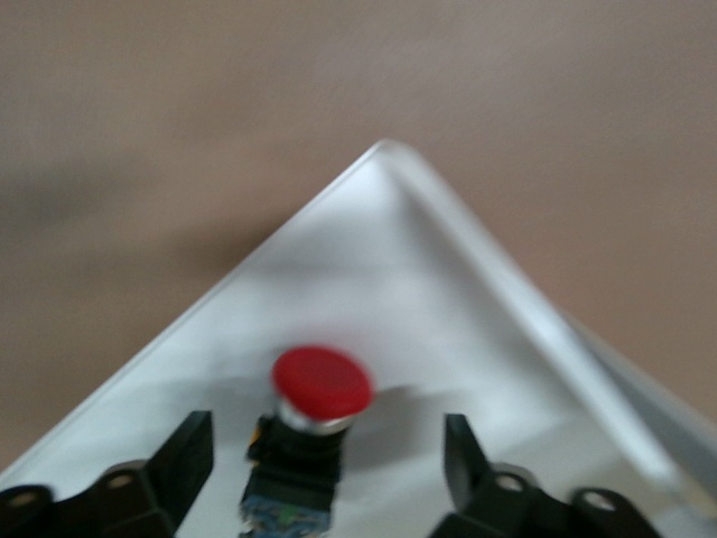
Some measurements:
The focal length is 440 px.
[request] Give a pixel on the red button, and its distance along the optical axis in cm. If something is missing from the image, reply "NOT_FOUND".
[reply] (323, 387), 20.3 centimeters
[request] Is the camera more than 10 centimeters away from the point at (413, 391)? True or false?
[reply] true
